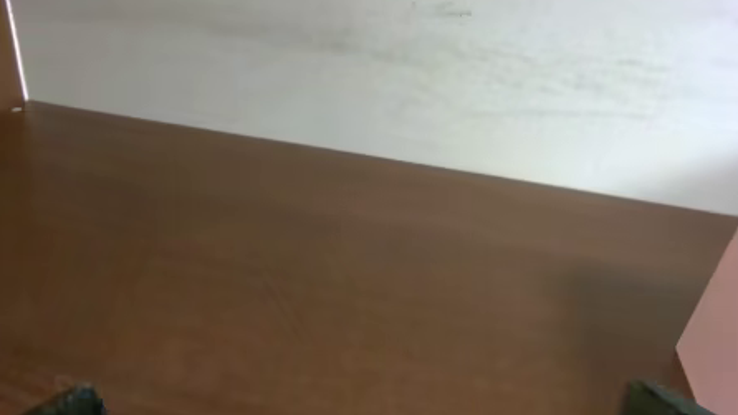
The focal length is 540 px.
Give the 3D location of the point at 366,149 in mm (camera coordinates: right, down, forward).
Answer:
(-3, -68, 641)

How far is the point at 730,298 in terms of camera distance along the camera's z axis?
1.065 feet

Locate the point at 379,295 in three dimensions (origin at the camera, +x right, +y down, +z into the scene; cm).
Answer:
(0.8, 6.6, 40.4)

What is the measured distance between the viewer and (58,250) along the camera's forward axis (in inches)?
16.31

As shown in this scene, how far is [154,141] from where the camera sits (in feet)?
2.028

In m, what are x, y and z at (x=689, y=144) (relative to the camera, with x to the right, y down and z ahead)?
(0.339, -0.066, 0.567)

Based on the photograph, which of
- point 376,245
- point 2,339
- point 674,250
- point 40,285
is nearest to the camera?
point 2,339

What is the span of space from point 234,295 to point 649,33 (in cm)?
46.3

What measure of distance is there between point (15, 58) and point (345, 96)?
0.423 meters

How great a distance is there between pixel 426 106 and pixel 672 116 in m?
0.257

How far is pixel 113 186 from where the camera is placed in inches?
20.30

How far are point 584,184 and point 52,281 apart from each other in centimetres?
52.9

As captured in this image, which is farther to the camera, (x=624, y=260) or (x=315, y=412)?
(x=624, y=260)

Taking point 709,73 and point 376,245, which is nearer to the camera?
point 376,245

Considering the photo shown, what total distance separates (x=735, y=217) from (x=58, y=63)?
817 millimetres

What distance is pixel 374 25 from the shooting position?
0.576m

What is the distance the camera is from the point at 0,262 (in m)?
0.394

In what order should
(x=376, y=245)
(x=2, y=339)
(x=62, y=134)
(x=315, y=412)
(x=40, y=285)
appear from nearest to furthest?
(x=315, y=412) < (x=2, y=339) < (x=40, y=285) < (x=376, y=245) < (x=62, y=134)

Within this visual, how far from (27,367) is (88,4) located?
478mm

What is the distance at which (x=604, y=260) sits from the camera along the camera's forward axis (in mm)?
481

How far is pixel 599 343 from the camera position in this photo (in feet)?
1.247

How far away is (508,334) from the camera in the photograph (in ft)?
1.239
